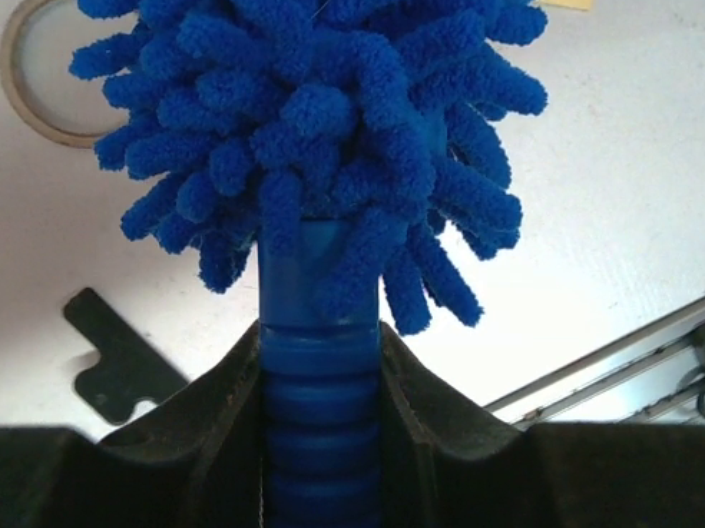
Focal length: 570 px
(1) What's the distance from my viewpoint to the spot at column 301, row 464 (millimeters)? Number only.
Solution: 108
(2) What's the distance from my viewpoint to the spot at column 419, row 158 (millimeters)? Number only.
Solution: 94
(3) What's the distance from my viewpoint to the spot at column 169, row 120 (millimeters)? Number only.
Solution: 101
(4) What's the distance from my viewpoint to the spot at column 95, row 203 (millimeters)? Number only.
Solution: 307
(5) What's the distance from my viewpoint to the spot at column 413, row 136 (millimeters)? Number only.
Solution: 95
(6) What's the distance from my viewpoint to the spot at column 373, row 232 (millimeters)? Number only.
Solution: 102
